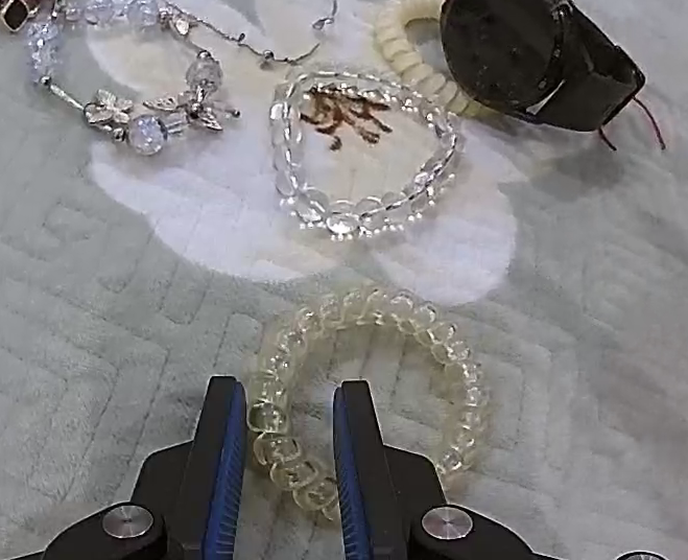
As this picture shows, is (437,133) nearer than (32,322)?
No

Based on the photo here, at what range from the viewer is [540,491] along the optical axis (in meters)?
0.138

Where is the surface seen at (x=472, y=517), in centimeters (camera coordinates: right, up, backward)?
(1.8, -3.3, -8.5)

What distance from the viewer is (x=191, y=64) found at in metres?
0.173

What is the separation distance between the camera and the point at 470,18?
19.0 cm

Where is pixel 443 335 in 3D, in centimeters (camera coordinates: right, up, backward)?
(2.3, -1.3, -14.9)

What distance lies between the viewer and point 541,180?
0.636ft

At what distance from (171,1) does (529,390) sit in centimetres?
15.5

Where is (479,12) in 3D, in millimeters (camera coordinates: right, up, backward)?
(44, 83, -187)

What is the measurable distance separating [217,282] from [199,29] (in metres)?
0.088

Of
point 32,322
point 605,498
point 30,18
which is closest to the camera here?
point 32,322

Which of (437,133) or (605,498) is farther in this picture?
(437,133)

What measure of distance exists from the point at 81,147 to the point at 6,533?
0.092 meters

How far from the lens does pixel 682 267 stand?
196 millimetres

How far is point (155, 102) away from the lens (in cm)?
16.0

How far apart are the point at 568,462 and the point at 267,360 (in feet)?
0.249

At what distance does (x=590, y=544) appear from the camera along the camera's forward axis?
135 mm

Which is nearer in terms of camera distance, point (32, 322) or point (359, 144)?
point (32, 322)

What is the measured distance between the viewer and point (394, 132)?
0.183m

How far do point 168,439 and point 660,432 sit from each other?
126 mm

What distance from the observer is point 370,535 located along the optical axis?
82mm

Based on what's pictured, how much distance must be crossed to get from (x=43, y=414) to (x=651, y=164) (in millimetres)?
215

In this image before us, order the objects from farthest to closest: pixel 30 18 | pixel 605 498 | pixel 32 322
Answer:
pixel 30 18 > pixel 605 498 > pixel 32 322
